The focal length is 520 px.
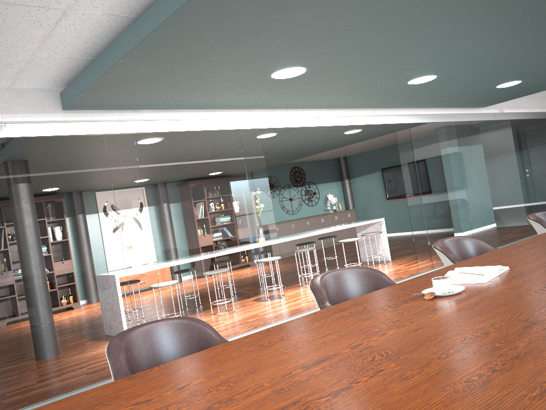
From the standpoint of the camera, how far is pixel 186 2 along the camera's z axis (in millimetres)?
2207

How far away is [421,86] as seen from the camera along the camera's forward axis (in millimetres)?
4943

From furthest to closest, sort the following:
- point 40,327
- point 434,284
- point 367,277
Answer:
1. point 40,327
2. point 367,277
3. point 434,284

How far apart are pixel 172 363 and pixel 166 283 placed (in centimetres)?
263

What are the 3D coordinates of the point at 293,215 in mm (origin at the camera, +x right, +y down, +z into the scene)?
(507, 259, 12721)

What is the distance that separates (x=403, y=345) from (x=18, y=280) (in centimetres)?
291

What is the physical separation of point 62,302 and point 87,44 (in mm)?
1762

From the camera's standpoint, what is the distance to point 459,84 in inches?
203

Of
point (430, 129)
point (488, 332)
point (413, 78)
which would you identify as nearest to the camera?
point (488, 332)

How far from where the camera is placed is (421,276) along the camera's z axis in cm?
226

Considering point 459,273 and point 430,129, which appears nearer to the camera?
point 459,273

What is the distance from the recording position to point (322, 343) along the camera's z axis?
1.44 metres

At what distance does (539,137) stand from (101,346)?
7593 millimetres

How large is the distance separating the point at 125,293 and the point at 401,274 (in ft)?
13.5

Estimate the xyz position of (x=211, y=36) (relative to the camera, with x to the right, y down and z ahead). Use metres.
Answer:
(-0.32, -0.87, 2.66)

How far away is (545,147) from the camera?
8.50 metres

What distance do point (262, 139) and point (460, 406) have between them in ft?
19.5

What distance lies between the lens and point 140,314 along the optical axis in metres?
3.89

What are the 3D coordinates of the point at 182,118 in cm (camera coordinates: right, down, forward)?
(-75, -71, 424)

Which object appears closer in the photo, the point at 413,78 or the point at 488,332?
the point at 488,332

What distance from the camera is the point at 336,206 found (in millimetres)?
13476

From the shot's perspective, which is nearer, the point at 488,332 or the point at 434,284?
the point at 488,332

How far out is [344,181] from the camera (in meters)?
13.7
